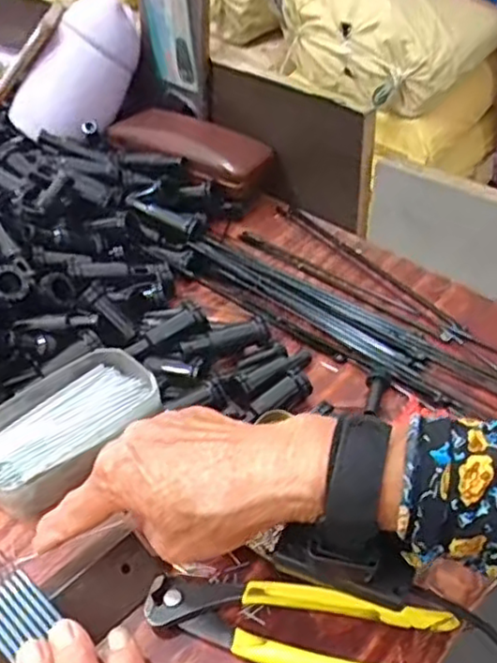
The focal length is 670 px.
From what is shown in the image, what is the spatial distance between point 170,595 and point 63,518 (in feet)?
0.24

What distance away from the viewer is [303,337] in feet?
1.71

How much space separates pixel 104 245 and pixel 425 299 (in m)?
0.26

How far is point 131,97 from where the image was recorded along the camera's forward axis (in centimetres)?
71.0

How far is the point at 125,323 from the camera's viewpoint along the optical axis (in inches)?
19.62

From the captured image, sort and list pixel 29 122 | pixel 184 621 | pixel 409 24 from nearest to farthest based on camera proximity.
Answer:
pixel 184 621, pixel 29 122, pixel 409 24

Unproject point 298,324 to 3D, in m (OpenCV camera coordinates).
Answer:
(0.040, -0.004, 0.529)

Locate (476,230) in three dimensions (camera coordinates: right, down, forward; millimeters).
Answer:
(180, -78, 525)

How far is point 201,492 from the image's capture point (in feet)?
0.97

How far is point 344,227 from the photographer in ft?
2.01

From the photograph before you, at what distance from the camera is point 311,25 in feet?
4.78

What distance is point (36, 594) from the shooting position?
0.35 m

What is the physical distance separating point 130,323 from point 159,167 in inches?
7.22

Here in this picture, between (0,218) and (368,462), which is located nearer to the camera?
(368,462)

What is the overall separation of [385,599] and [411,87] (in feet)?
4.06

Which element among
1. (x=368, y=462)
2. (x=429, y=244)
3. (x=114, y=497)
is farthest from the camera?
(x=429, y=244)

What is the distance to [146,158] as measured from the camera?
62.7cm

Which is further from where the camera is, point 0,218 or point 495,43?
point 495,43

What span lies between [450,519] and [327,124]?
0.38 m

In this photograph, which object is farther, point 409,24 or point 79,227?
point 409,24

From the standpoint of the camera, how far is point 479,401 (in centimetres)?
45.9

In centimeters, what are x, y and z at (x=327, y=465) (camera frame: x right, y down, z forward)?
(3.4, 5.9, 28.4)

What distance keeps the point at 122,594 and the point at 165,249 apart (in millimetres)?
308
